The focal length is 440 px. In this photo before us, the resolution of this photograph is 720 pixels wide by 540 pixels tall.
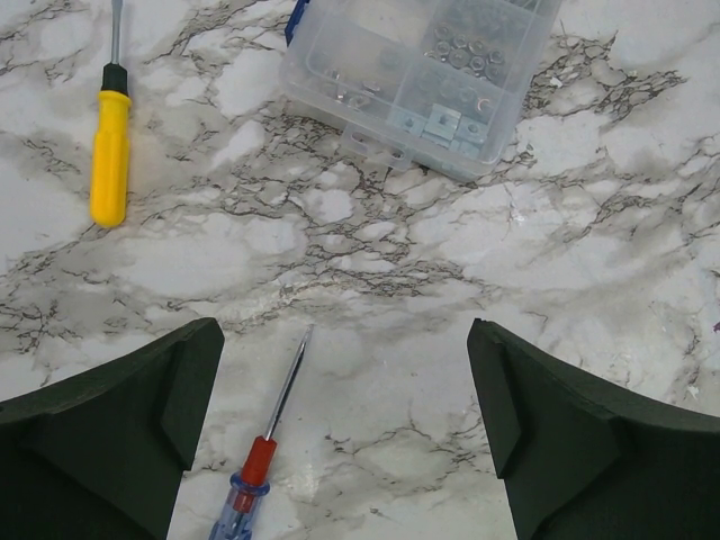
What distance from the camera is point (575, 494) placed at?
80 millimetres

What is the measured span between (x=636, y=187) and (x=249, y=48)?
27.5 centimetres

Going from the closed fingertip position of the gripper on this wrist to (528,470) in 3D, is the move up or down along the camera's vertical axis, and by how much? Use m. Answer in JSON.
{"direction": "down", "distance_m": 0.027}

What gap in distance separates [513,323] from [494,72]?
6.48 inches

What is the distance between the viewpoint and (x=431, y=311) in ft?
0.926

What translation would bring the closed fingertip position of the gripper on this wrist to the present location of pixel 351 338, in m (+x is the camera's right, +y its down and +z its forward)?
(-0.001, 0.021, 0.130)

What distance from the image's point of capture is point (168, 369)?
0.372 feet

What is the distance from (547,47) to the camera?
0.299 meters

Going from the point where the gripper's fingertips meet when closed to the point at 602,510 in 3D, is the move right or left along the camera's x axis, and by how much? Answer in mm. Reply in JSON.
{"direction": "right", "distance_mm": 46}

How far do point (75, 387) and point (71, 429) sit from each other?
0.58 inches

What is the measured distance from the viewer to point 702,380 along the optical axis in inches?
11.27

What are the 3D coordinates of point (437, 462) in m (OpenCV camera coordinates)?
(0.046, 0.118, 0.275)

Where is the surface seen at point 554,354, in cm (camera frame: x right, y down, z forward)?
(12.3, 5.1, 28.4)

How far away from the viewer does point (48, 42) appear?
285mm

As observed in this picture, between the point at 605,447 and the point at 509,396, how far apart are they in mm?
46

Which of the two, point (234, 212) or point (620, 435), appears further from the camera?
point (234, 212)

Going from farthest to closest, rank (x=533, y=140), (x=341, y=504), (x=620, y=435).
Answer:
(x=533, y=140)
(x=341, y=504)
(x=620, y=435)

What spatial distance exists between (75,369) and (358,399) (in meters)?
0.176

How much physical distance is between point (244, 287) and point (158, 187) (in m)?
0.085

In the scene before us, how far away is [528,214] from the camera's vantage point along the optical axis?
0.289 m

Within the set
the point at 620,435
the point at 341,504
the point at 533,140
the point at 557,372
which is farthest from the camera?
the point at 533,140

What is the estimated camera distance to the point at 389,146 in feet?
0.937

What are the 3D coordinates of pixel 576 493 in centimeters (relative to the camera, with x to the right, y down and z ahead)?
(3.9, 4.0, 8.0)

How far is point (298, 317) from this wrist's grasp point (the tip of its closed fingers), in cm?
13.4

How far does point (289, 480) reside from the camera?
0.271 metres

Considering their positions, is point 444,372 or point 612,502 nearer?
point 612,502
